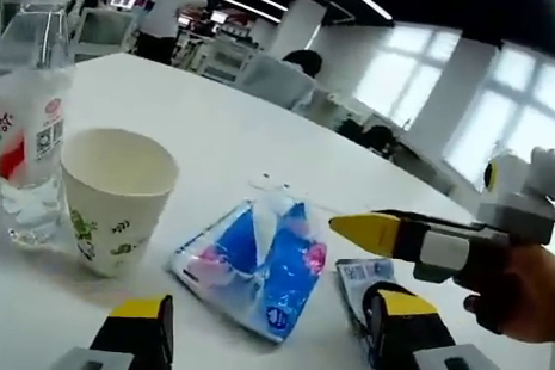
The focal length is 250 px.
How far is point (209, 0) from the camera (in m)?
2.339
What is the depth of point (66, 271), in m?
0.125
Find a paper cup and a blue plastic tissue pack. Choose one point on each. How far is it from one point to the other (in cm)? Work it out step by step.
Paper cup: pixel (118, 176), depth ≈ 15.2 cm
Blue plastic tissue pack: pixel (252, 284), depth ≈ 15.7 cm
Gap in the image plane ≈ 11.6 cm
Depth gap = 15.7 - 15.2 = 0.5 cm
Distance = √(gap in the image plane² + depth gap²) = √(11.6² + 0.5²) = 11.6 cm
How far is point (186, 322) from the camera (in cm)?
14.5
